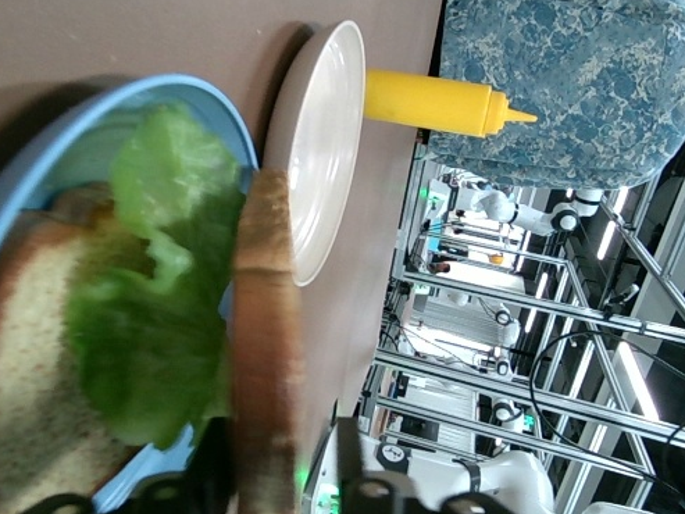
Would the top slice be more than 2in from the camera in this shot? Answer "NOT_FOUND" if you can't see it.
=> yes
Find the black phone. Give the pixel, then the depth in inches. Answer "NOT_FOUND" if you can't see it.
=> NOT_FOUND
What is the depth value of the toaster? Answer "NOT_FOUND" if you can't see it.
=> NOT_FOUND
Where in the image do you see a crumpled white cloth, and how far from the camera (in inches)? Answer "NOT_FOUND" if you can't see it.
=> NOT_FOUND
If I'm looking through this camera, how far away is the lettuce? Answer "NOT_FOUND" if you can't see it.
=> 6.9in
